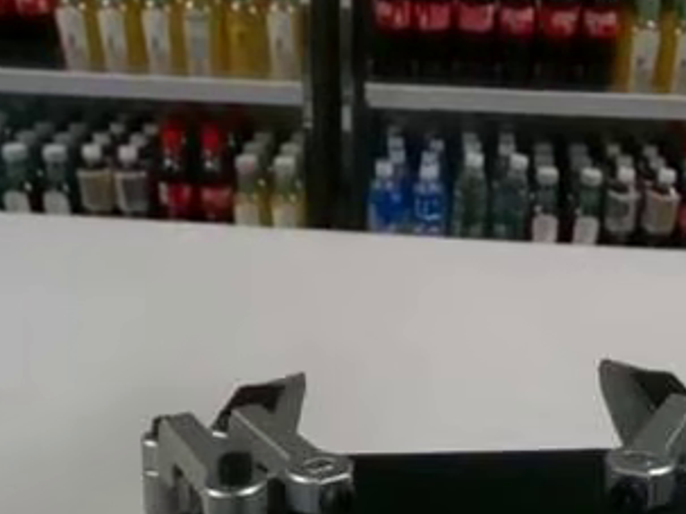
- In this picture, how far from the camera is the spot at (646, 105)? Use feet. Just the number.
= 4.1
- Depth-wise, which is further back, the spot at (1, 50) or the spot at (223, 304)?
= spot at (1, 50)
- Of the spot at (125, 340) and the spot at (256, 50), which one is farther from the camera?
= spot at (256, 50)
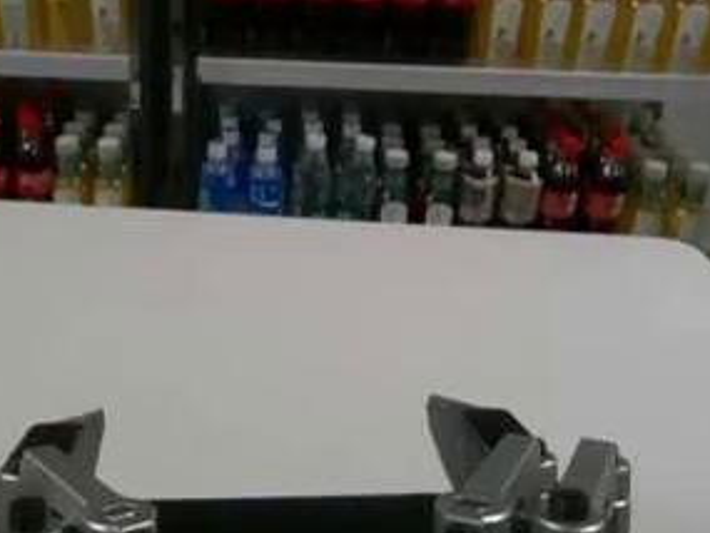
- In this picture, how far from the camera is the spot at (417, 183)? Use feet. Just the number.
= 4.7
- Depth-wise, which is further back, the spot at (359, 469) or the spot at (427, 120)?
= spot at (427, 120)
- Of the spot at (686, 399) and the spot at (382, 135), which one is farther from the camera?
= spot at (382, 135)
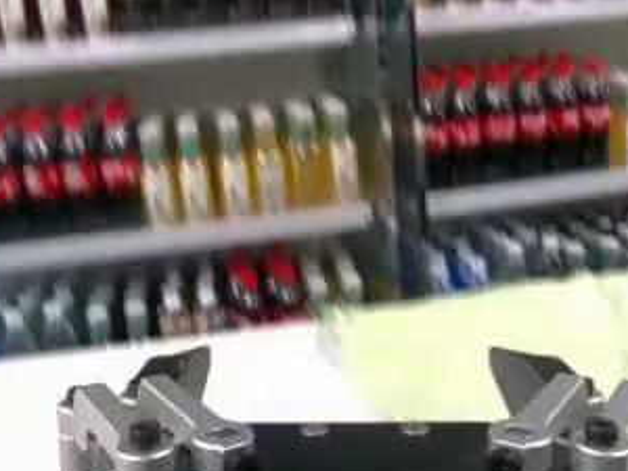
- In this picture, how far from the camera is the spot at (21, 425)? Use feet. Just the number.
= 1.4
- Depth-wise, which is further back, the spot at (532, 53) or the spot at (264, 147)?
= spot at (532, 53)
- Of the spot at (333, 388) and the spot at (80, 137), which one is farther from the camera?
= spot at (80, 137)
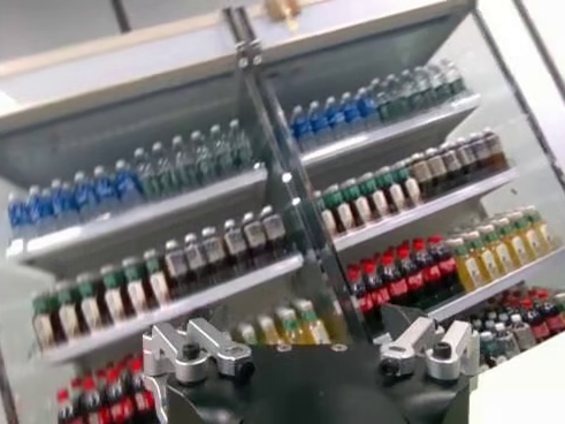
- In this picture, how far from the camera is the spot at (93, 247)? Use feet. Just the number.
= 4.6
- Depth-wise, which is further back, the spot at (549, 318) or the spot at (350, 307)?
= spot at (549, 318)
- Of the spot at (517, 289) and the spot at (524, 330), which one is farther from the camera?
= spot at (517, 289)
